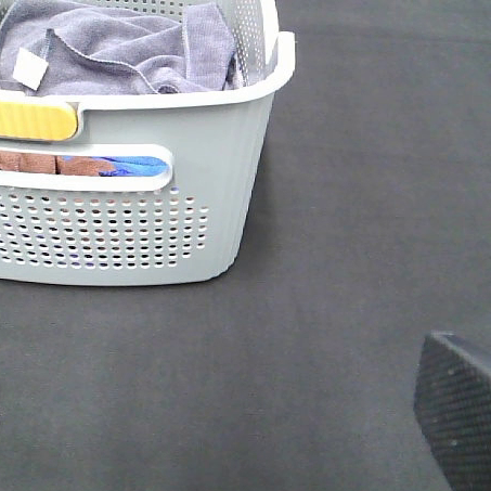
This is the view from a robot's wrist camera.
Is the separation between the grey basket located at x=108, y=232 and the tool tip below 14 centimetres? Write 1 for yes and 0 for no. 0
